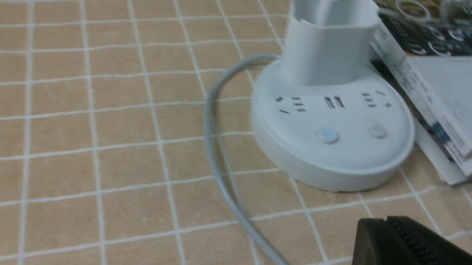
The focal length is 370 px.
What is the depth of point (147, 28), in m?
0.391
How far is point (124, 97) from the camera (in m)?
0.331
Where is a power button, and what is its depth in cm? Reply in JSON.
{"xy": [327, 134], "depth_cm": 28.5}
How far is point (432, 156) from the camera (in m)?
0.320
